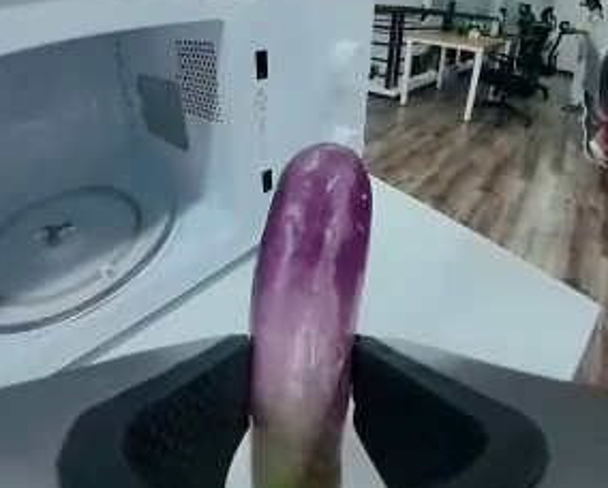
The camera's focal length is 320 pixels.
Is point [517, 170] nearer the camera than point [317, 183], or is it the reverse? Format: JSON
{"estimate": "point [317, 183]"}
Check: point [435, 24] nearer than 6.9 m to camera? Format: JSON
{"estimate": true}
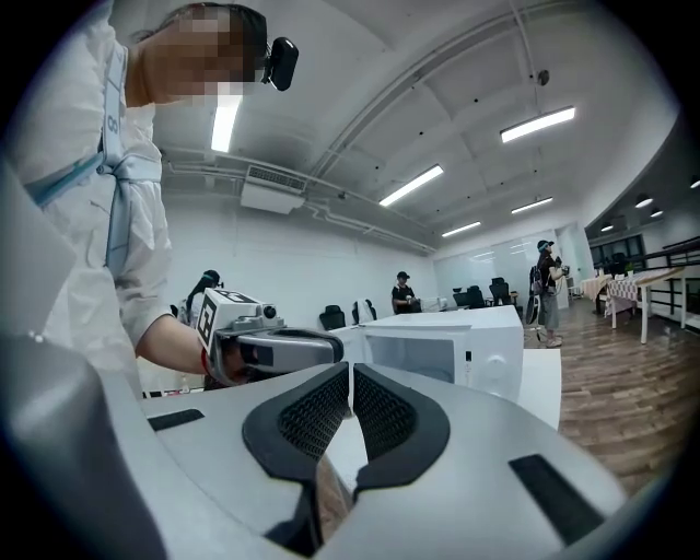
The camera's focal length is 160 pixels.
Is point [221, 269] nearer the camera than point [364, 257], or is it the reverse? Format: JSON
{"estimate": "point [221, 269]"}
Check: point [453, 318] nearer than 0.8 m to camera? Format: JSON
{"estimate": true}
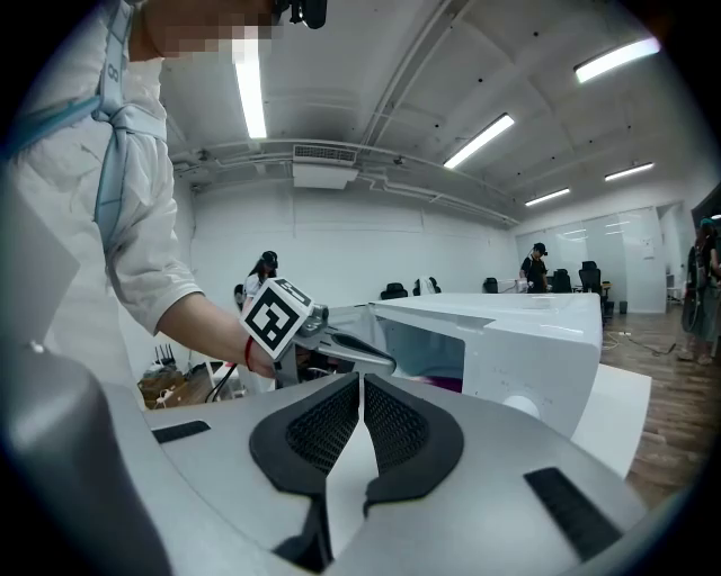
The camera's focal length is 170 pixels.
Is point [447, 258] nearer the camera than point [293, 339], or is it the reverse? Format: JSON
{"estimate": "point [293, 339]"}
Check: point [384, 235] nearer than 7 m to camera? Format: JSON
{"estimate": true}
